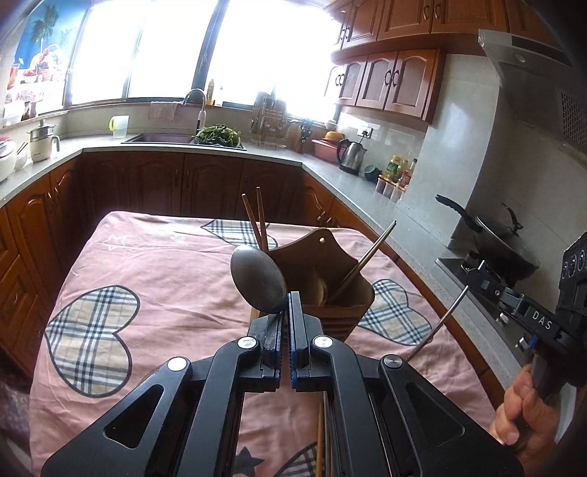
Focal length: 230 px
How much more depth does the point at column 326, row 146 have than the point at column 272, row 367 (feet)? Just the number.

5.1

Which of the point at column 106, row 359 and the point at column 357, row 172 is at the front, depth-wise?

point at column 106, row 359

How far back from the lens is the point at column 279, row 170 (feet)? Just the number.

4.4

Distance from the point at column 326, row 146 to the point at column 106, row 359 (feet)? Just the number.

5.8

For this image, determine the depth of the point at column 330, row 65. I need it in feet. Just the number.

4.9

How far is the point at column 122, row 385 from where the picture was taken (feet)? Just the number.

0.6

